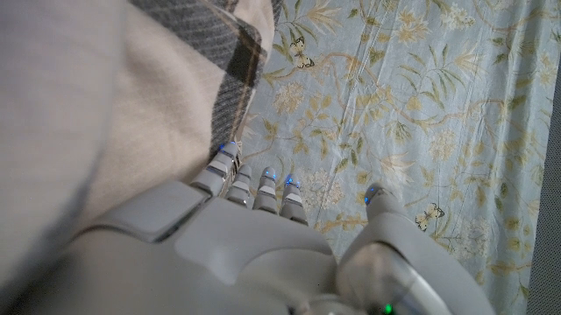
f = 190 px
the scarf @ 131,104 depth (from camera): 10.8 cm.
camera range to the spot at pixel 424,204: 51.4 cm.
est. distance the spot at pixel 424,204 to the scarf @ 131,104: 62.4 cm.
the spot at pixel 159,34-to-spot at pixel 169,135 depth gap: 2.2 cm.
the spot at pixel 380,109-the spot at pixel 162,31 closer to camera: The spot at pixel 162,31.
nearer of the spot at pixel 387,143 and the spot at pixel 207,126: The spot at pixel 207,126.
